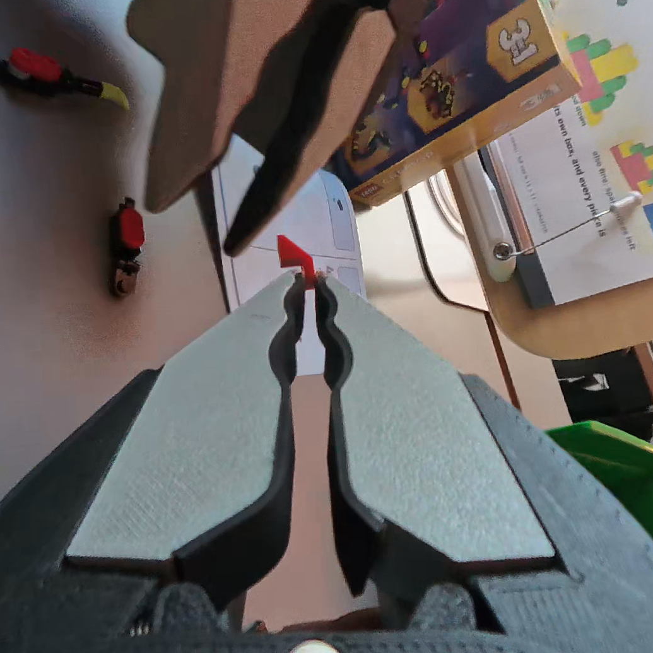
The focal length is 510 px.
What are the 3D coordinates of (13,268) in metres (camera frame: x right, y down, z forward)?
(-0.097, -0.018, 0.153)

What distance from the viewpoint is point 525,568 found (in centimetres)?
6.5

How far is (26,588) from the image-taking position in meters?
0.060

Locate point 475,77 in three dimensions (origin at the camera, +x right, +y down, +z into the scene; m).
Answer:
(0.078, -0.132, 0.272)

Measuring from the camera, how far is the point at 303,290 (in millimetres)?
126

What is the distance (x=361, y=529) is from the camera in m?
0.071

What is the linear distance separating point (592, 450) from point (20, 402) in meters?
0.274

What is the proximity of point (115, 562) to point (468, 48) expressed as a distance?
0.293 metres

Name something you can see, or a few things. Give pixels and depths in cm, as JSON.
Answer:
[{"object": "set box", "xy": [460, 47], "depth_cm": 27.6}, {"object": "small assembly", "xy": [126, 243], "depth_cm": 17.7}]

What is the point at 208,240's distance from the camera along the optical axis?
22.4cm

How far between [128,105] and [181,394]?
0.165 metres

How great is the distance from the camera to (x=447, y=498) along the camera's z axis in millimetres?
73

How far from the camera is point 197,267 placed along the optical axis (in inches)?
8.39

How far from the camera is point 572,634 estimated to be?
58mm
